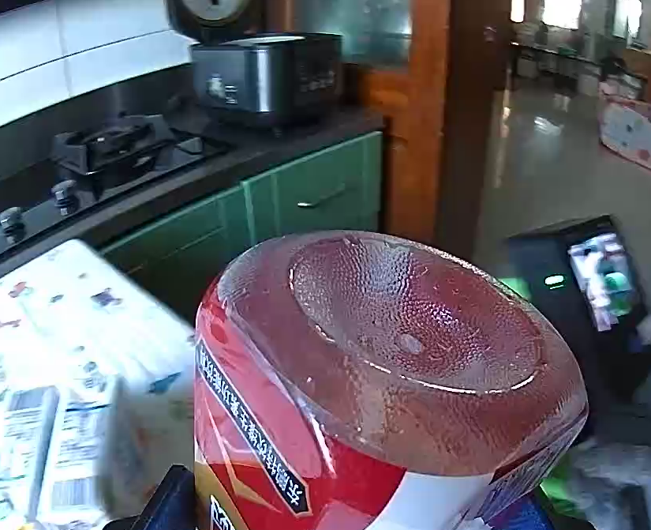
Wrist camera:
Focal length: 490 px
Who's farther from the camera here, the surface at (619, 194) or the surface at (94, 484)? Reply in plain English.
Between the surface at (619, 194) and the surface at (94, 484), the object deeper in the scene is the surface at (619, 194).
Who's farther from the camera here, the surface at (422, 411) or the surface at (199, 29)? Reply in plain English.
Between the surface at (422, 411) and the surface at (199, 29), the object deeper in the scene is the surface at (199, 29).
Who's farther from the camera here, the surface at (394, 146) or the surface at (17, 248)? Reply in plain English.
Between the surface at (394, 146) and the surface at (17, 248), the object deeper in the scene is the surface at (394, 146).
distance from camera to the surface at (566, 90)? Reply in plain English.
Along the camera's viewing axis, the surface at (566, 90) is 494.0 centimeters out.
Judging from the image, how far is the surface at (17, 248) from the surface at (394, 146)? Reply in plain English.
The distance separating the surface at (17, 248) and the surface at (394, 146) is roughly 85.4 centimeters.
